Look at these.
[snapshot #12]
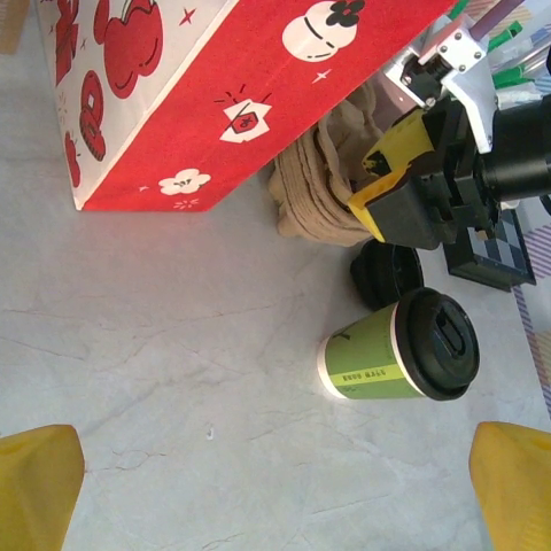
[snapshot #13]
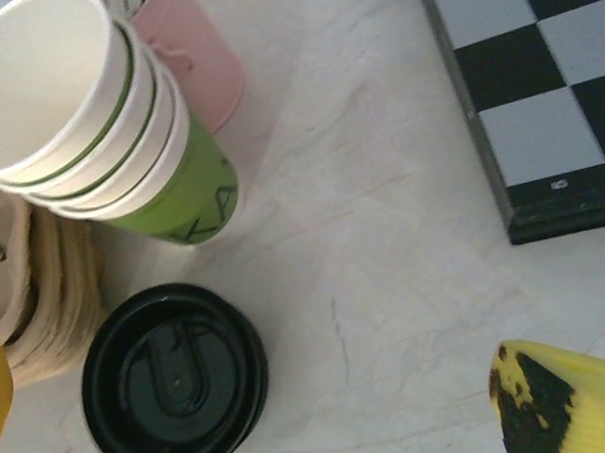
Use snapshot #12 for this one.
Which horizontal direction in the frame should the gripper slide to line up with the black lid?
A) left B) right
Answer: B)
